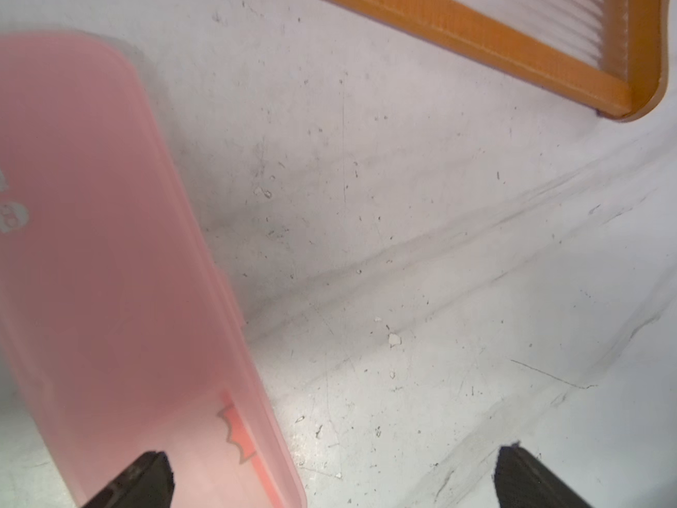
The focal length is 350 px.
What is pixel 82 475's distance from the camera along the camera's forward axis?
0.127 m

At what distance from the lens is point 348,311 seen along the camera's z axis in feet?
0.598

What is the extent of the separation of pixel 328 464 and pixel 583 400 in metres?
0.211

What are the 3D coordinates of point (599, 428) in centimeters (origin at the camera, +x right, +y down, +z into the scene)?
(20.1, 12.7, 27.7)

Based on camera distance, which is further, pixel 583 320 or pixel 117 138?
pixel 583 320

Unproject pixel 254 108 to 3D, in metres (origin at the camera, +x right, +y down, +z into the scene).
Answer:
(-0.040, -0.063, 0.163)

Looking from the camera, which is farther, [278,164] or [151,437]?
[278,164]

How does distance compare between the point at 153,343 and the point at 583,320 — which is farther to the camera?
the point at 583,320

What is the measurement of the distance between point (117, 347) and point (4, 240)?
2.03 inches

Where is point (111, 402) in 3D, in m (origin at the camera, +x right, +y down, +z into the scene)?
(-0.090, 0.055, 0.130)

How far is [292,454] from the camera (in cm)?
16.7

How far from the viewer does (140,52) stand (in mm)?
143

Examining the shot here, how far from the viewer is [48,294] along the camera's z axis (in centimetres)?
12.1

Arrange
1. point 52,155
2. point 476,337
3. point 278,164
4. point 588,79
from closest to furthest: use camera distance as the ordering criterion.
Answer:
point 52,155 → point 278,164 → point 476,337 → point 588,79

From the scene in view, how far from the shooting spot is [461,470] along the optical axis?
214mm

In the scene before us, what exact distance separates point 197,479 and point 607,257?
32.0 cm

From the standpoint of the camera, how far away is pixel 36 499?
0.121 meters

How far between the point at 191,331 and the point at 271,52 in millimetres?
127

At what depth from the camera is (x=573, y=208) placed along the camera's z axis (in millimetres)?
268

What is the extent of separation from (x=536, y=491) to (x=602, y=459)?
0.281 m

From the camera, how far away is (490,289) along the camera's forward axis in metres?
0.229

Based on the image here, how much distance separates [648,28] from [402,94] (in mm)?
216

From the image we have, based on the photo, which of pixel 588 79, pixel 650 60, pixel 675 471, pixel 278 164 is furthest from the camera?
pixel 675 471
